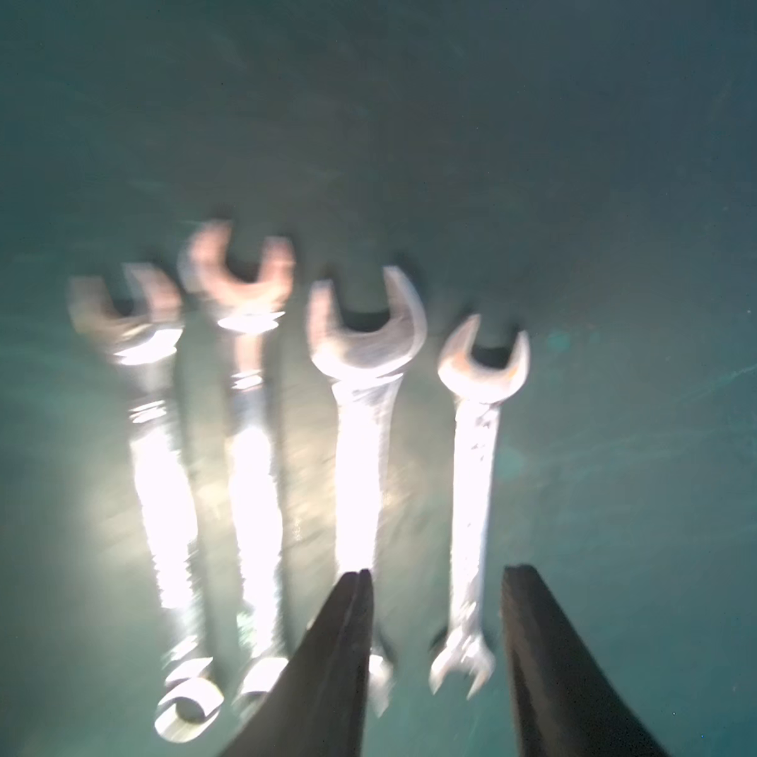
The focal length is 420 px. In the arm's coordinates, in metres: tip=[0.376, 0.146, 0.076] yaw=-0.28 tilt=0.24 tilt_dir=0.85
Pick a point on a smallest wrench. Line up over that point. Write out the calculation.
Smallest wrench: at (474, 499)
Going straight down, the gripper lands at: (420, 477)
Gap right in the picture ~ 0.020 m
Gap up in the picture ~ -0.009 m
Picture right, in the arm's axes = (cos(yaw), sin(yaw)) = (cos(-0.28), sin(-0.28)) = (0.961, -0.276)
Picture up, in the arm's axes = (-sin(yaw), cos(yaw)) = (0.276, 0.961)
Move = gap right * picture right + gap up * picture up = 0.020 * (0.961, -0.276) + (-0.009) * (0.276, 0.961) = (0.017, -0.014) m
New position = tip + move = (0.376, 0.146) + (0.017, -0.014) = (0.393, 0.132) m
Distance to move = sqrt(0.017**2 + (-0.014)**2) = 0.022 m
Lined up already (within 0.02 m)? 0.022 >= 0.02, so no
